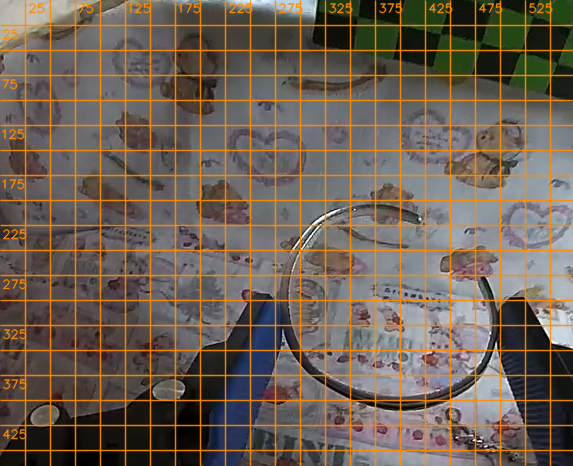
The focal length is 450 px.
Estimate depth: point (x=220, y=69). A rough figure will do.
About 18 centimetres from the camera.

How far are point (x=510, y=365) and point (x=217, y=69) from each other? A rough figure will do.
My estimate is 15 centimetres.

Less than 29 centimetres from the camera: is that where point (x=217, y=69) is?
Yes.

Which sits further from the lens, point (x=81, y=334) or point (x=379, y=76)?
It's point (x=81, y=334).

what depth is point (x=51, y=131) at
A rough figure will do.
It's 22 centimetres away.

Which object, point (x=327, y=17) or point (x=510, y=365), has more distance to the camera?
Point (x=327, y=17) is more distant.

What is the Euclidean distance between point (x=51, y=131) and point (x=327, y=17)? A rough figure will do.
That's roughly 17 centimetres.

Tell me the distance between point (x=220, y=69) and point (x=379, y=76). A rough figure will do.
That's roughly 7 centimetres.

